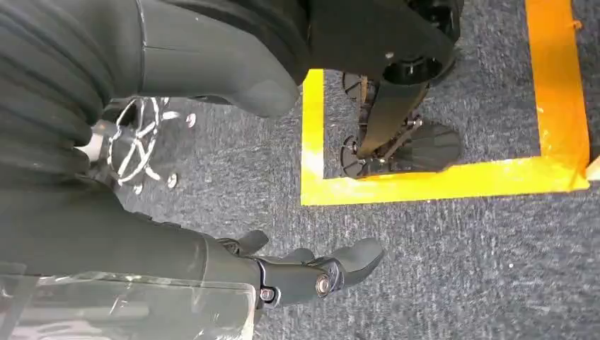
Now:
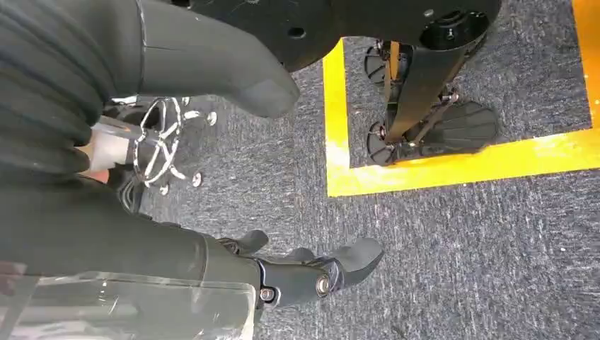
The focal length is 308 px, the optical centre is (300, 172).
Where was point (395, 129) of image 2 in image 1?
[366, 145]
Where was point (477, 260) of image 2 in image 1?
[436, 272]
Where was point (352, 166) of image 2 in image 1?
[325, 177]
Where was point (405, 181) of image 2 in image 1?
[374, 195]
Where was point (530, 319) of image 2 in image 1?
[479, 329]
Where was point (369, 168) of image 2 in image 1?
[341, 179]
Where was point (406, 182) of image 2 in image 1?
[375, 195]
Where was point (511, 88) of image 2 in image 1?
[474, 113]
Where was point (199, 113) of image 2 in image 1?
[178, 114]
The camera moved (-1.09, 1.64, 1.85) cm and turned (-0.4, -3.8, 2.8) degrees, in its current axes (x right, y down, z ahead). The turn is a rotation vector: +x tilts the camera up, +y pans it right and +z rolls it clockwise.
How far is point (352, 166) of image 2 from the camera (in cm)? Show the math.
Same point in image 1: (325, 177)
Lens distortion: small
Without the rotation = (325, 177) rotated by (0.4, 3.8, -2.8) degrees = (346, 173)
Disparity in y = 173 - 166 = 7 px, too small to triangulate
Depth by eye ≈ 71.4 cm
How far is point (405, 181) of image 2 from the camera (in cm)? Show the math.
Same point in image 1: (374, 195)
Lens distortion: small
Without the rotation = (374, 195) rotated by (0.4, 3.8, -2.8) degrees = (397, 189)
Disparity in x = 397 - 405 = -8 px, too small to triangulate
Depth by eye ≈ 63.2 cm
